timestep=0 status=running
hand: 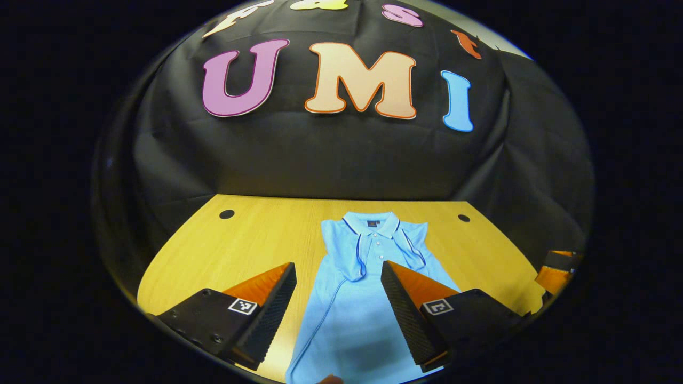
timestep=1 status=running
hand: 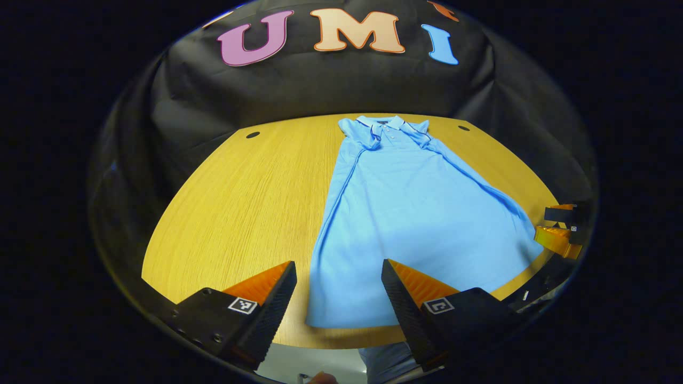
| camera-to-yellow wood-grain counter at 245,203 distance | 0.264 m |
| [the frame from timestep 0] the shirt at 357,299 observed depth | 0.248 m |
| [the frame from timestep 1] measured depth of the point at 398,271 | 0.117 m |
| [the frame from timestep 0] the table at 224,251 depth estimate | 0.316 m |
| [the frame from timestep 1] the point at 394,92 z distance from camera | 0.529 m |
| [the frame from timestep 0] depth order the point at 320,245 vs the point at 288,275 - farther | the point at 320,245 |
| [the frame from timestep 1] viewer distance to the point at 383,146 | 0.380 m |
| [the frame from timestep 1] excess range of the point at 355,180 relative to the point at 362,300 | 0.146 m |
